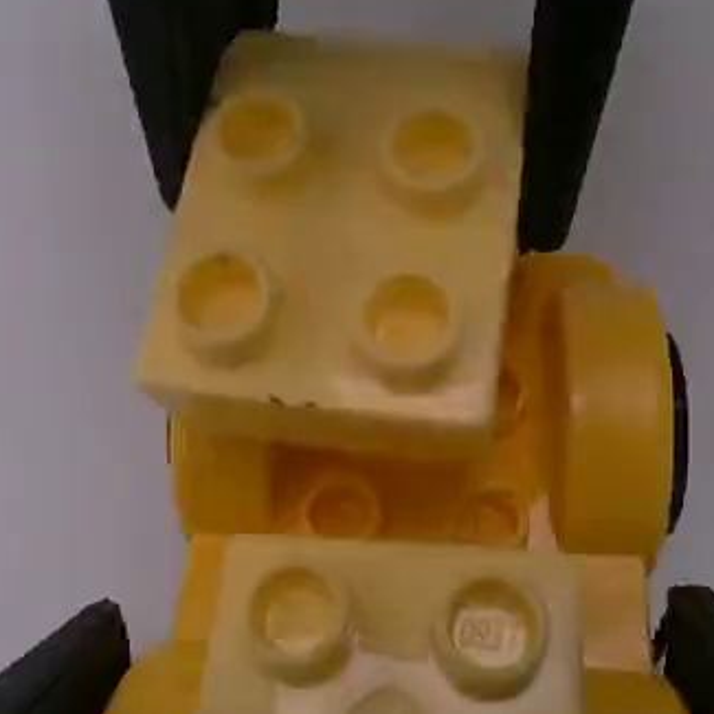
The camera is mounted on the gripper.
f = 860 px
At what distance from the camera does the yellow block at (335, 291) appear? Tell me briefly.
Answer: From the viewpoint of this photo, the yellow block at (335, 291) is 7.5cm away.
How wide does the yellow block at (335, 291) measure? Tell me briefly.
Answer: To fit around the yellow block at (335, 291), the fingers should spread 3.1cm.
